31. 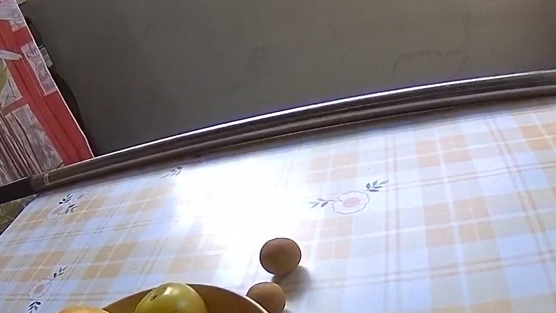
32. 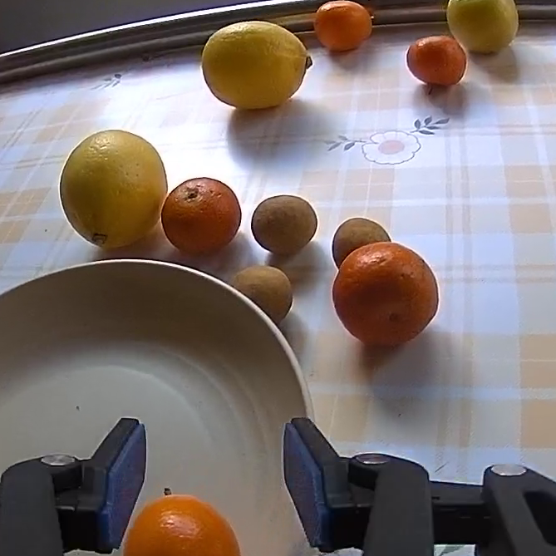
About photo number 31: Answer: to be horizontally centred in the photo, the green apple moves right.
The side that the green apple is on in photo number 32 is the right.
